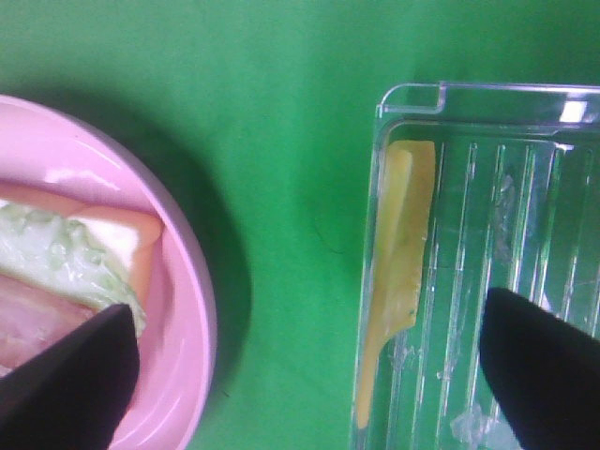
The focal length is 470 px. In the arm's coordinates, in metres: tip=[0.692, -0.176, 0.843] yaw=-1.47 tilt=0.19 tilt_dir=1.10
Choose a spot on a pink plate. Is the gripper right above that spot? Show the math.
Pink plate: at (51, 152)
Going straight down, the gripper lands at: (329, 221)
Error right in the picture ≈ -0.133 m
Error up in the picture ≈ 0.028 m
Picture right, in the arm's axes = (cos(yaw), sin(yaw)) = (cos(-1.47), sin(-1.47)) = (0.101, -0.995)
Picture up, in the arm's axes = (-sin(yaw), cos(yaw)) = (0.995, 0.101)
Move = error right * picture right + error up * picture up = -0.133 * (0.101, -0.995) + 0.028 * (0.995, 0.101) = (0.014, 0.135) m
Target = tip + move = (0.692, -0.176) + (0.014, 0.135) = (0.706, -0.041) m
Distance to move = sqrt(0.014^2 + 0.135^2) = 0.136 m
Lined up (within 0.02 m)? 0.136 >= 0.02, so no
